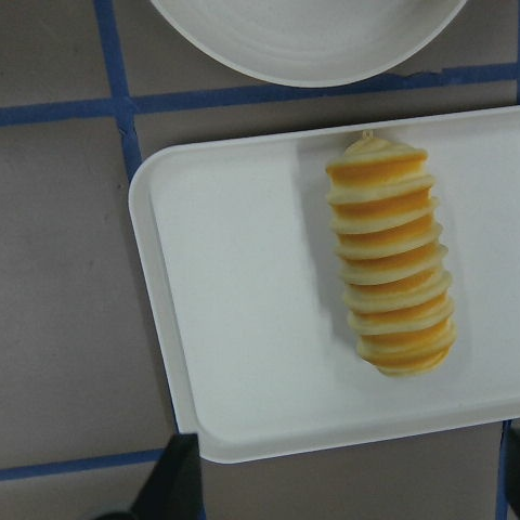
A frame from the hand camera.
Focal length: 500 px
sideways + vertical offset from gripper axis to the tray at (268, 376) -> left 1.7 in, then down 1.7 in
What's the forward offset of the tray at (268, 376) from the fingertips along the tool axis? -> 7.3 in
